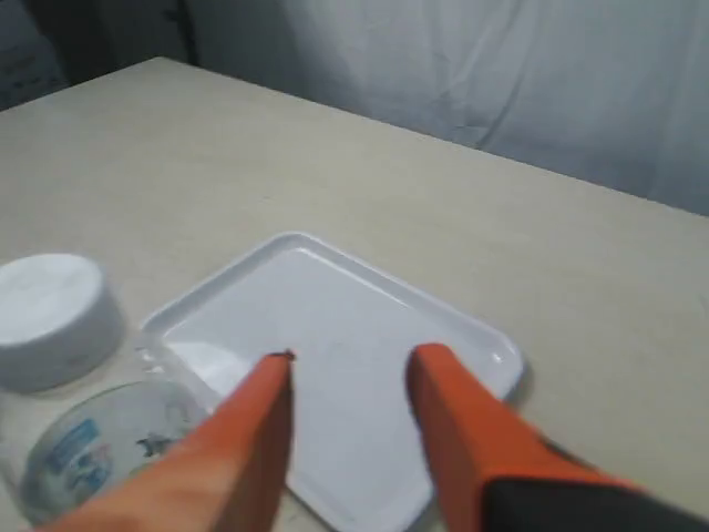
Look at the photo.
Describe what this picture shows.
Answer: Orange gripper fingers reach over a white tray on a pale tabletop, with a round white object and a clear rounded container on the left and a grey sheet behind.
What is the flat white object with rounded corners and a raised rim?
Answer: A tray
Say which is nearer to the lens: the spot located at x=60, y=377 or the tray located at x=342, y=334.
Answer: the spot located at x=60, y=377
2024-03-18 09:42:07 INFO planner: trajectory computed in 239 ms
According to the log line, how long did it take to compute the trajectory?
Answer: The trajectory was computed in 239 ms.
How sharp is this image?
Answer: Rather soft and blurry
